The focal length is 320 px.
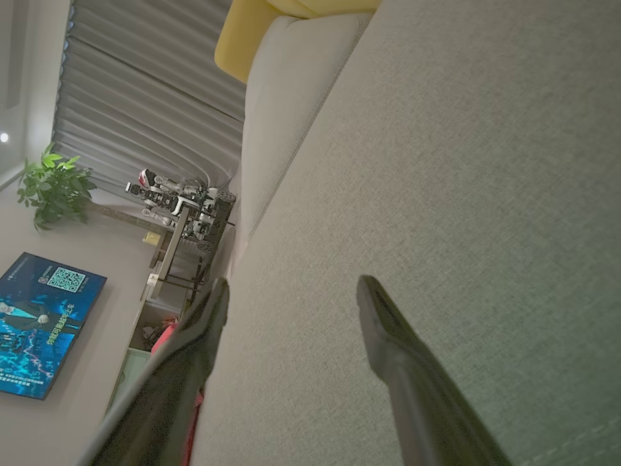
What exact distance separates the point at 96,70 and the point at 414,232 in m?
4.21

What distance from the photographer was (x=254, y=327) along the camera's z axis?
35.4cm

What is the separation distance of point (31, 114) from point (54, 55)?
0.73m

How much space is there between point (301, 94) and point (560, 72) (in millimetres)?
584

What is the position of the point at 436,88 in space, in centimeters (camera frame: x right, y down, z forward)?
(8.4, -9.6, 22.6)

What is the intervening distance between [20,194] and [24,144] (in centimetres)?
89.6

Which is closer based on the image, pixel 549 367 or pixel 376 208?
pixel 549 367

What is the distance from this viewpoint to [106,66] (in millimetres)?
3278

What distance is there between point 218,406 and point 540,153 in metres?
0.40

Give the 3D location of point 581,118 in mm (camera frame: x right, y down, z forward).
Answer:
(115, -49, 144)

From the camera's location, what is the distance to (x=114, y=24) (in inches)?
121.67

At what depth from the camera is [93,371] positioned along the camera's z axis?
88.35 inches

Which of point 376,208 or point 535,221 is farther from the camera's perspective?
point 376,208

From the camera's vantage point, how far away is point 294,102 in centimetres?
71.1

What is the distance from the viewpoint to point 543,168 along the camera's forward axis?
0.496 ft

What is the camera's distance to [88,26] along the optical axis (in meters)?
3.06

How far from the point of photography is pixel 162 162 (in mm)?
3937

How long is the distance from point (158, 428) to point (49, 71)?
4387mm

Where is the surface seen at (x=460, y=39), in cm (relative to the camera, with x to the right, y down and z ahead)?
(9.8, -12.7, 22.3)

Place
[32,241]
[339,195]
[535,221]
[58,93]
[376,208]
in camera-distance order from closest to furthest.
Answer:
[535,221] < [376,208] < [339,195] < [32,241] < [58,93]

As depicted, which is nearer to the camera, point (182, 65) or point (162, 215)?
point (162, 215)

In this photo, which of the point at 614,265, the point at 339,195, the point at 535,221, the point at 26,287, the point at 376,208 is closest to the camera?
the point at 614,265

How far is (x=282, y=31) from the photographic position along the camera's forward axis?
1.62 m
